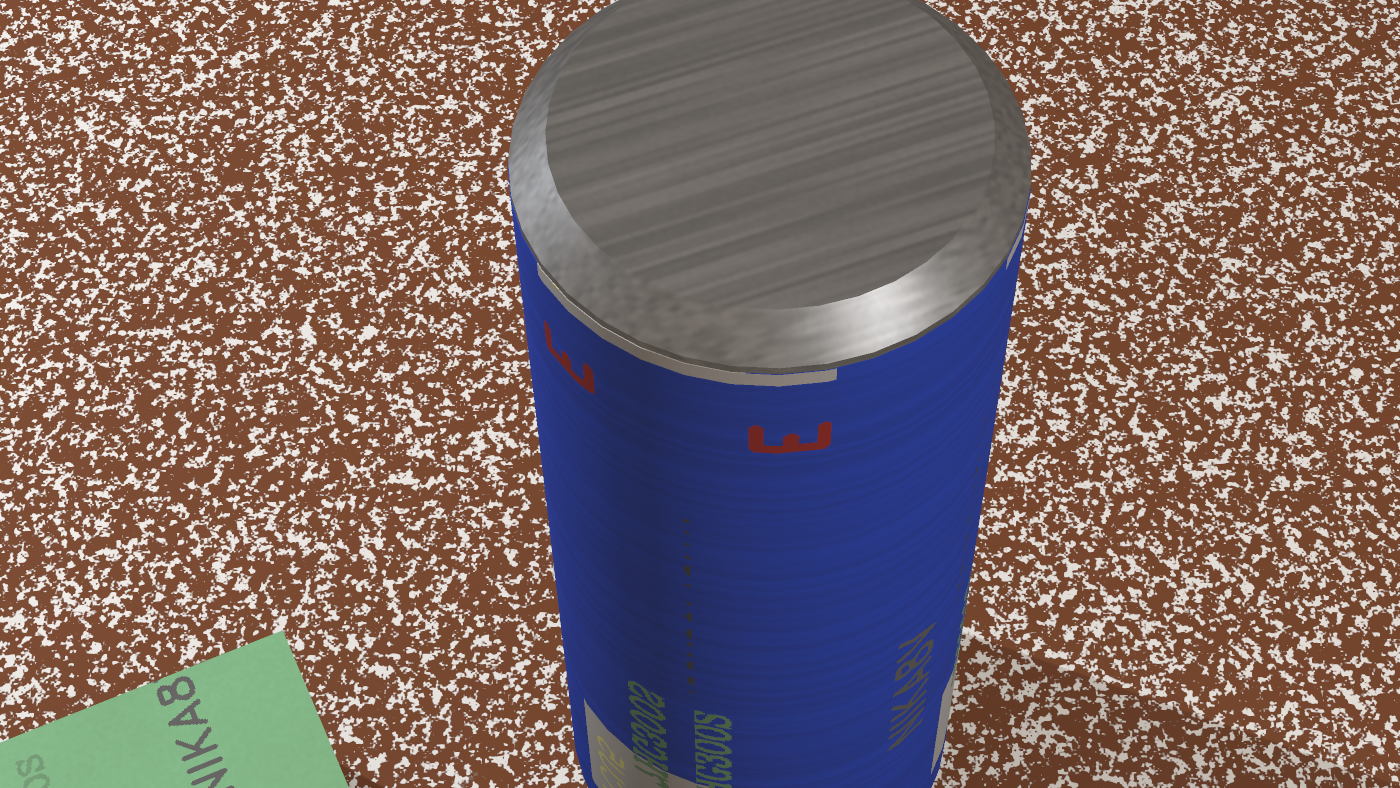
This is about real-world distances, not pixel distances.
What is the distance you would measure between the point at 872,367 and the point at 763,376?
0.42 inches

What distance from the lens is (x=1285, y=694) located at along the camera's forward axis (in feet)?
1.193

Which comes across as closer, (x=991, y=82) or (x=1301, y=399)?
(x=991, y=82)

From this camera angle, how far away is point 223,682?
0.333 metres

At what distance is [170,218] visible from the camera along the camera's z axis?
41.5 centimetres

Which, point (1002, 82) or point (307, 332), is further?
point (307, 332)

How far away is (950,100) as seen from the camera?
0.252m

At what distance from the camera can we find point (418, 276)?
1.339 feet

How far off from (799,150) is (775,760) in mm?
92

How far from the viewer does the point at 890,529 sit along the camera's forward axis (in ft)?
0.885

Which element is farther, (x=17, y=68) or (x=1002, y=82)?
(x=17, y=68)

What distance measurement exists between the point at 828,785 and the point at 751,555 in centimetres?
6.0

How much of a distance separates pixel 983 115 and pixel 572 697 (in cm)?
11.8

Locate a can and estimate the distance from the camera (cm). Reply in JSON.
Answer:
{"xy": [766, 377], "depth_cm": 24.0}

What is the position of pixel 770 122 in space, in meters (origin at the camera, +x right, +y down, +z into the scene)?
(0.007, -0.027, 0.251)

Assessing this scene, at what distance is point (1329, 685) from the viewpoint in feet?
1.195

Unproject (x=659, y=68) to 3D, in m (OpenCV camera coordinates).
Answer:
(-0.004, -0.033, 0.255)

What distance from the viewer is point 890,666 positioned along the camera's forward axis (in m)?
0.298
